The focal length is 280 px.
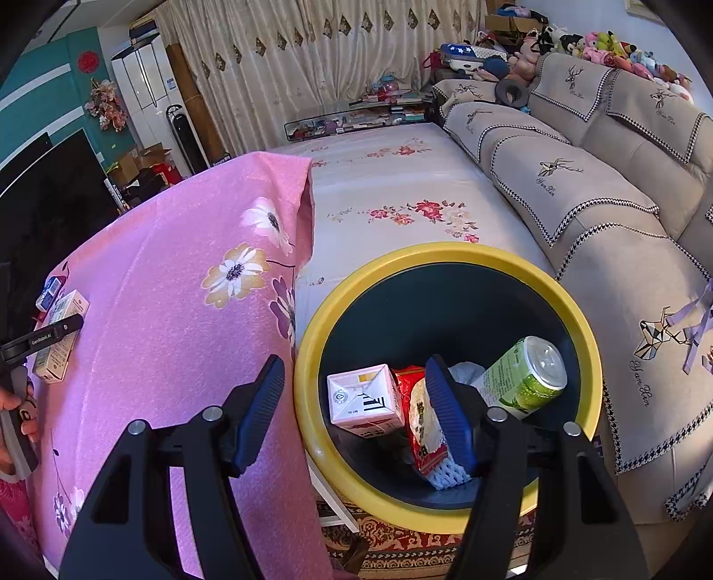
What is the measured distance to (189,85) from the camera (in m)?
1.687

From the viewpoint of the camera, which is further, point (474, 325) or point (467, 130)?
point (467, 130)

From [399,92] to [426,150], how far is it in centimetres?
98.9

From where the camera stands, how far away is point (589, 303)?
19.94 inches

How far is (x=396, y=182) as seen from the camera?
125.7 centimetres

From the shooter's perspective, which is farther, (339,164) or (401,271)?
(339,164)

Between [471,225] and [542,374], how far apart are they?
3.002ft

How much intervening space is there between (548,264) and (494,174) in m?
0.497

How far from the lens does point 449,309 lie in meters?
0.266

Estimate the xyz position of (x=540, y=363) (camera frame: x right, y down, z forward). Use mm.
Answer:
(139, 53, 165)

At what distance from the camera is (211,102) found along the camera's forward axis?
1.954m

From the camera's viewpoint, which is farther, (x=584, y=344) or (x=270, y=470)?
(x=584, y=344)

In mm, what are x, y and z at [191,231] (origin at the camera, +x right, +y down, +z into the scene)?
(-181, -68, 262)

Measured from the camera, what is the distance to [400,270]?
0.794 feet

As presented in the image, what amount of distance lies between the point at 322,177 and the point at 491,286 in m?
1.397

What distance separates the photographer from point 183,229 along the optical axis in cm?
27.1

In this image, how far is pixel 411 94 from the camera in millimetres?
1904

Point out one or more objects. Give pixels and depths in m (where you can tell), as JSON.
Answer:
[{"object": "white carton", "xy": [361, 402], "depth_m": 0.183}, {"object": "green can", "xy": [526, 375], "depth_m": 0.163}, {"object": "yellow-rimmed dark bin", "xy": [446, 254], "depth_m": 0.237}, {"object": "beige sofa", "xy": [579, 178]}, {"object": "red packet", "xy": [417, 424], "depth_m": 0.221}, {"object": "flowered white cover", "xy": [401, 196], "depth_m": 1.168}]
